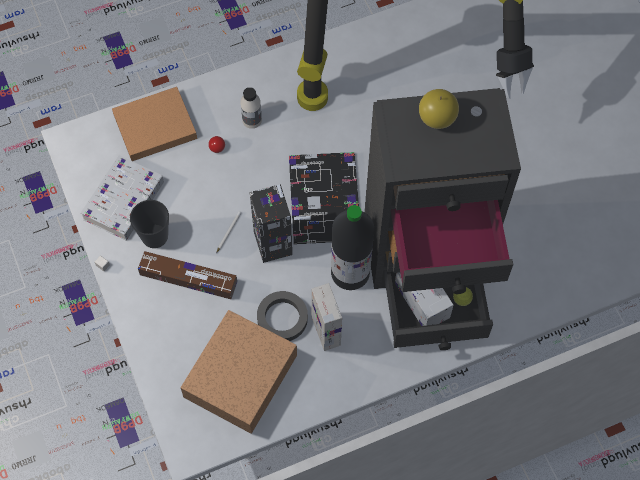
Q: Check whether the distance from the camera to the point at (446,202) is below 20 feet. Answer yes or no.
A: yes
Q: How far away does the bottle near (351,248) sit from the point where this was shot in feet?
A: 8.3
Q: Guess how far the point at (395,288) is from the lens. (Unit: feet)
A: 8.9
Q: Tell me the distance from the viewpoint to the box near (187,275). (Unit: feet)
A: 8.9
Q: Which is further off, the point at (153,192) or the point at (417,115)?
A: point at (153,192)
